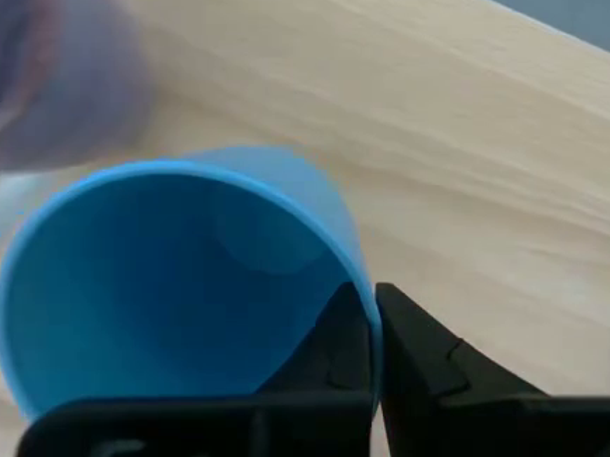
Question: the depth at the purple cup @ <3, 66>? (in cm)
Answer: 16.8 cm

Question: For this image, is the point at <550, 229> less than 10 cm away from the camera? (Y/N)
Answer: N

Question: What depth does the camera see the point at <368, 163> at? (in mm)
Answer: 219 mm

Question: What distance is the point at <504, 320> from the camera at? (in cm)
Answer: 22.2 cm

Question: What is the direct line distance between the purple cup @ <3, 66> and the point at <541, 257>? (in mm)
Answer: 242 mm

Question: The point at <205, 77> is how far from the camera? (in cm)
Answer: 22.2 cm

